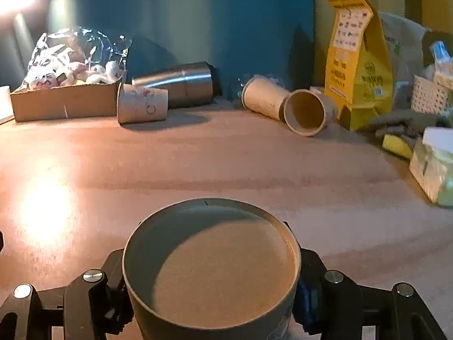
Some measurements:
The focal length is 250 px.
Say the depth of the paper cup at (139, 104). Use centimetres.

The camera is 40 centimetres from the paper cup at (139, 104).

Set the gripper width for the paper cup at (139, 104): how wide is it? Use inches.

About 2 inches, judging by the image.

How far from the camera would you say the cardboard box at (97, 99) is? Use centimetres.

About 44 centimetres.

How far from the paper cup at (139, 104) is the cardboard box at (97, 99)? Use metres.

That's roughly 0.11 metres.

